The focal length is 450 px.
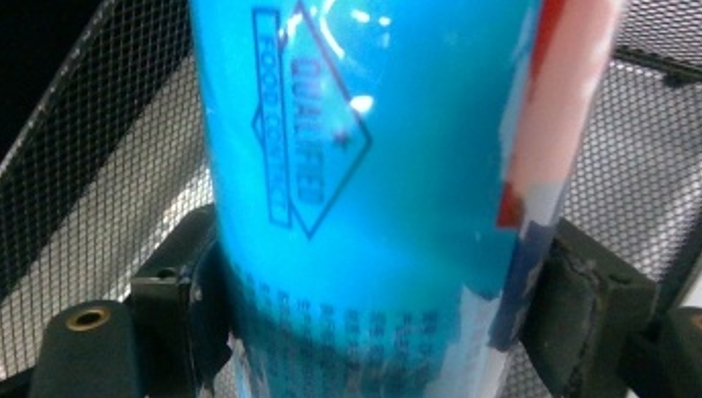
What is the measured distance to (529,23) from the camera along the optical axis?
1.85 inches

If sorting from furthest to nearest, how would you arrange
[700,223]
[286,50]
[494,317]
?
[700,223], [494,317], [286,50]

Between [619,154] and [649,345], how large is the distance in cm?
17.3

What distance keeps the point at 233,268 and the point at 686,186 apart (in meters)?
0.210

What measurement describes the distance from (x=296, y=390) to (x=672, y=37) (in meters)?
0.228

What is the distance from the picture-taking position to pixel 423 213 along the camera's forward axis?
0.055m

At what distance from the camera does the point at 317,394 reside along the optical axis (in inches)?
2.67

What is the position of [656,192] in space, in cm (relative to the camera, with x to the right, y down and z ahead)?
(13.4, -0.3, 20.3)

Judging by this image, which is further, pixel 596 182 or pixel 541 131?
pixel 596 182

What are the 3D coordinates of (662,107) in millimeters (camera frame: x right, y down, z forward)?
(142, -42, 213)

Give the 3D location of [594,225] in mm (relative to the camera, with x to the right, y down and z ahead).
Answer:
(110, 12, 208)

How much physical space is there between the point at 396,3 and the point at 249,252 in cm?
3.8

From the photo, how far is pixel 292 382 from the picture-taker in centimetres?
6.8

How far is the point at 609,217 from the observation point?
20.7 cm

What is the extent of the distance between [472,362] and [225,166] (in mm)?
47

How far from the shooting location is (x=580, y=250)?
0.078m

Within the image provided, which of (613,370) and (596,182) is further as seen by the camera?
(596,182)

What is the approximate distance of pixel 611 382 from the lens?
0.070 meters

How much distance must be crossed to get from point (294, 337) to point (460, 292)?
2.4 cm

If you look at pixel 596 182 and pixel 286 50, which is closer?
pixel 286 50

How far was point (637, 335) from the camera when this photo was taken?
0.068 m

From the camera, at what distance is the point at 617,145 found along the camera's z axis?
0.214 meters

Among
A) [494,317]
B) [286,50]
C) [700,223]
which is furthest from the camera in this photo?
[700,223]
